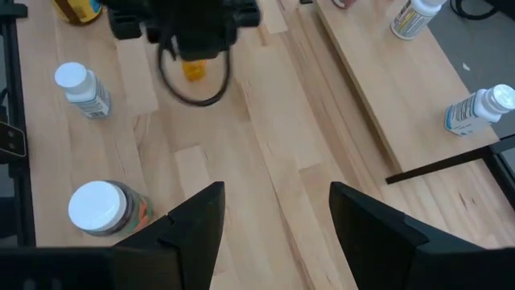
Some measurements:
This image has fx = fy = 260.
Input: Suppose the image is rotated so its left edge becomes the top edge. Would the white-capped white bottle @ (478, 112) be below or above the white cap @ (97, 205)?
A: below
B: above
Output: A
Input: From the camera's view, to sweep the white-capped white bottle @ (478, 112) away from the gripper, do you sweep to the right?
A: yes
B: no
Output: A
